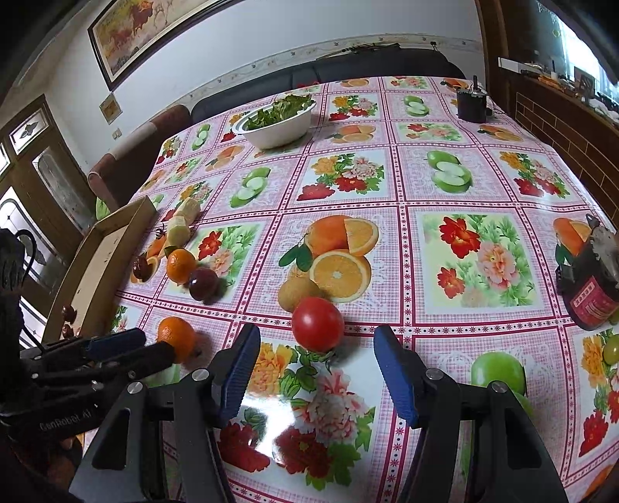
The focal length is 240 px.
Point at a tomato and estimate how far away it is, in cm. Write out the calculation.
Location: (317, 320)
Edge pixels: (318, 297), (318, 352)
Apparent size = 352 - 297 = 55 px
Actual size ≈ 3.1 cm
Depth = focal length × actual size / apparent size = 240 × 3.1 / 55 = 13.5 cm
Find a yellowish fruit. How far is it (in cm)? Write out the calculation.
Location: (295, 289)
Edge pixels: (278, 302), (314, 282)
Apparent size = √((314 - 278)² + (302 - 282)²) = 41 px
Actual size ≈ 2.7 cm
Depth = focal length × actual size / apparent size = 240 × 2.7 / 41 = 15.8 cm
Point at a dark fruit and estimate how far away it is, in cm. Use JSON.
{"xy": [205, 280], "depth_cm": 18.6}
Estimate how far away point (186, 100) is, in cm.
139.5
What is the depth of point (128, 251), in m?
0.28
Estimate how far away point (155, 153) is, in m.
1.23
